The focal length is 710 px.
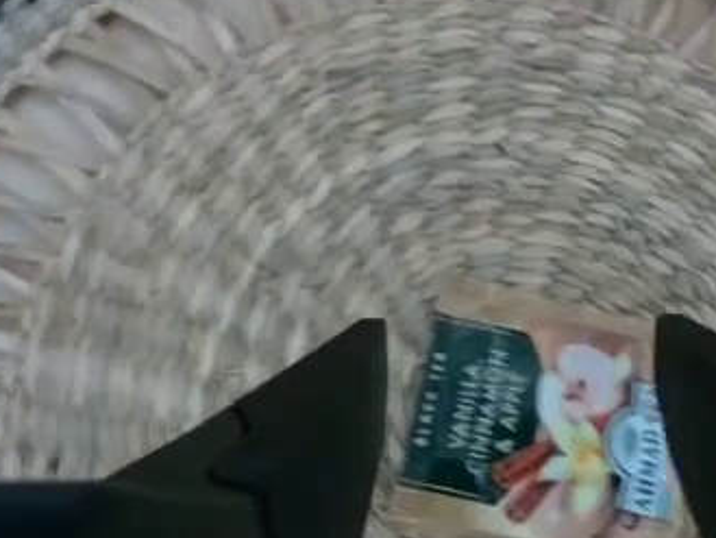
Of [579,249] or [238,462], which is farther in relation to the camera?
[579,249]

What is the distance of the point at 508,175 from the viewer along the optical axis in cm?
20.1

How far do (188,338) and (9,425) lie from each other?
4.6cm

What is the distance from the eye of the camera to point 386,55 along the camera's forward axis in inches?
8.25

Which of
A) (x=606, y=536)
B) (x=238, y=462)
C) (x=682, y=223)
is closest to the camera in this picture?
(x=238, y=462)

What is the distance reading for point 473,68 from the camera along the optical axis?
208 millimetres

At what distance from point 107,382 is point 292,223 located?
6.1cm

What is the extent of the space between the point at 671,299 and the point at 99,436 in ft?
0.511

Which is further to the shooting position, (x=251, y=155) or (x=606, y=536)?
(x=251, y=155)

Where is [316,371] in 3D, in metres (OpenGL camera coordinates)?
(-0.005, -0.012, -0.088)

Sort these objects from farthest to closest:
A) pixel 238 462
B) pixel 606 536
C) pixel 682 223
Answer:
pixel 682 223, pixel 606 536, pixel 238 462

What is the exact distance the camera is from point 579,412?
181 millimetres

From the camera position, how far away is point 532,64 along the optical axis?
0.209 metres

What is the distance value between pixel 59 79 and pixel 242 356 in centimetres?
9.4

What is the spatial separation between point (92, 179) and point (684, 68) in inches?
7.04

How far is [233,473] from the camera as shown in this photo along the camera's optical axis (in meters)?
0.065

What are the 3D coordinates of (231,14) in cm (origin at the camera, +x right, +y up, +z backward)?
(-3.7, 7.6, -21.3)

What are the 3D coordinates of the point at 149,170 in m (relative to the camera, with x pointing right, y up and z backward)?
(-0.056, 0.027, -0.202)

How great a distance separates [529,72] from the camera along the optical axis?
20.8 cm

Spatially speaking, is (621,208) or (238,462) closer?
(238,462)

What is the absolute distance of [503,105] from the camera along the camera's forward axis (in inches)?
8.09

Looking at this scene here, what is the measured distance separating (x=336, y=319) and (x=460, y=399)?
3.9 cm

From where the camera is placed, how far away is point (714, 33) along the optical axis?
212 mm
